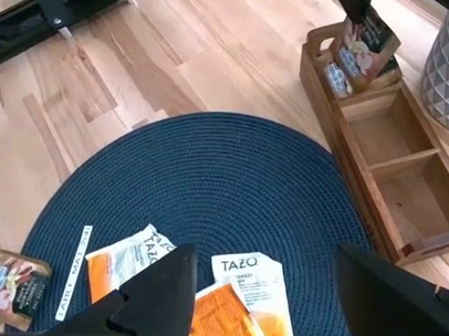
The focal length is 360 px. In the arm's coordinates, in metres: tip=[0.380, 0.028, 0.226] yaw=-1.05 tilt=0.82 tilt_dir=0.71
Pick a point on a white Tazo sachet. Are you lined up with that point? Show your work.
White Tazo sachet: pixel (248, 285)
Going straight down, the gripper lands at: (302, 326)
Offset right in the image ≈ -0.045 m
Offset up in the image ≈ 0.035 m
Image right, in the arm's axes = (cos(yaw), sin(yaw)) = (cos(-1.05), sin(-1.05)) = (0.498, -0.867)
Image up, in the arm's axes = (-sin(yaw), cos(yaw)) = (0.867, 0.498)
Move = offset right × image right + offset up × image up = -0.045 × (0.498, -0.867) + 0.035 × (0.867, 0.498) = (0.008, 0.056) m
Goal = tip + move = (0.380, 0.028) + (0.008, 0.056) = (0.388, 0.084) m
Distance to move = √(0.008² + 0.056²) = 0.057 m
Lined up (within 0.02 m)? 0.057 ≥ 0.02, so no
